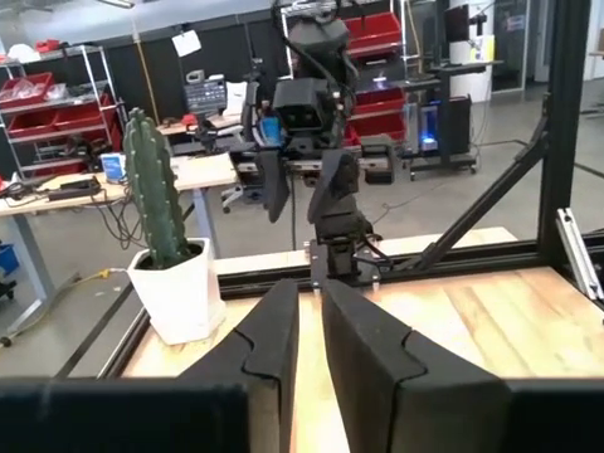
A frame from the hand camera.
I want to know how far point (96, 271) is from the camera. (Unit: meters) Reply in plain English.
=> From the viewpoint of this photo, point (96, 271) is 2.978 meters away.
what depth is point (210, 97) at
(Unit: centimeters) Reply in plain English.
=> From where the picture was taken, point (210, 97) is about 421.8 centimeters away.
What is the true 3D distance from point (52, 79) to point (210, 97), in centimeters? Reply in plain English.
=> A string stretched from point (52, 79) to point (210, 97) would measure 176.5 centimeters.
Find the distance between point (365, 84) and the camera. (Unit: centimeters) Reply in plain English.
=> Point (365, 84) lies at roughly 404.9 centimeters from the camera.
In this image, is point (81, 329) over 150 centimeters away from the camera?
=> Yes.
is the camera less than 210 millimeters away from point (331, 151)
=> No.
